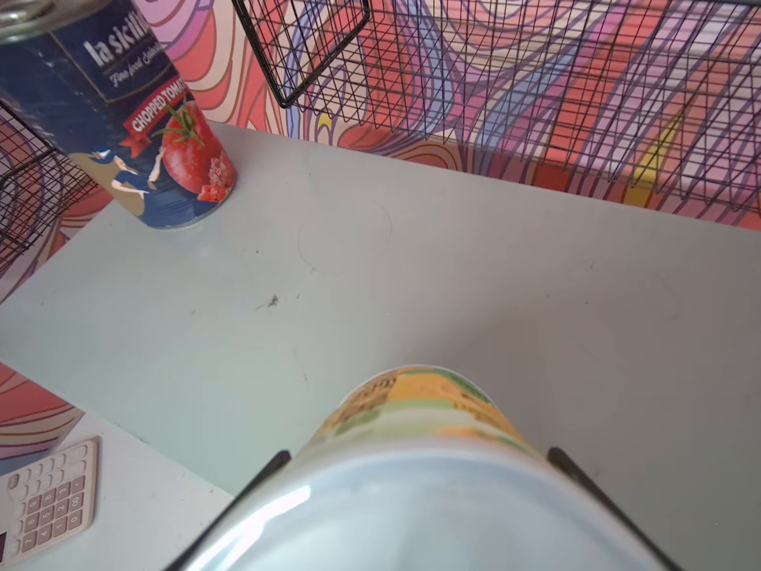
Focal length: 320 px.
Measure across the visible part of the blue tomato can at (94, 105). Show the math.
Actual span ≈ 7.3 cm
Edge pixels: (56, 146), (157, 41)
Span in the image = sqrt((157 - 56)^2 + (146 - 41)^2) = 146 px
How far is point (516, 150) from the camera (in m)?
0.407
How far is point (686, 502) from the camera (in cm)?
12.1
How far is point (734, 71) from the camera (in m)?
0.272
